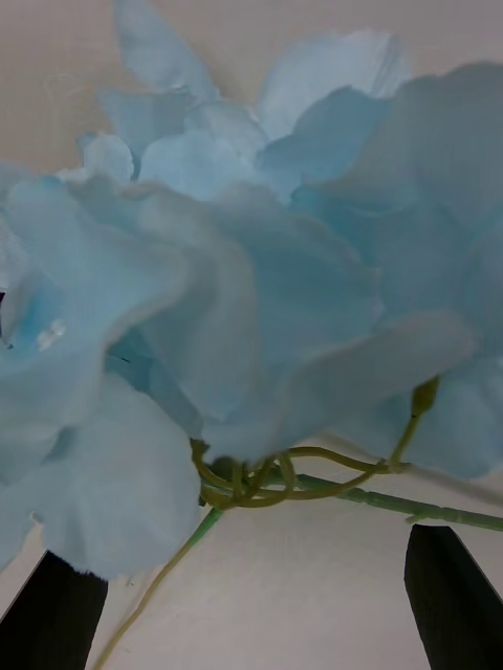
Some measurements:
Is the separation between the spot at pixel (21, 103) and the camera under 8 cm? no
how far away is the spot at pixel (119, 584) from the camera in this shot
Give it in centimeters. The spot at pixel (119, 584) sits about 19.1 cm away.
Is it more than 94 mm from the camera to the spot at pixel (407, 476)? yes
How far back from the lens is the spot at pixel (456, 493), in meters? 0.168 m or so.
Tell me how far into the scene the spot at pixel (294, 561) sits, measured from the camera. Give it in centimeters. 18.4 cm, roughly.
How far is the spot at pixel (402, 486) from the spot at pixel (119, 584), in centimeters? ~13.7 cm
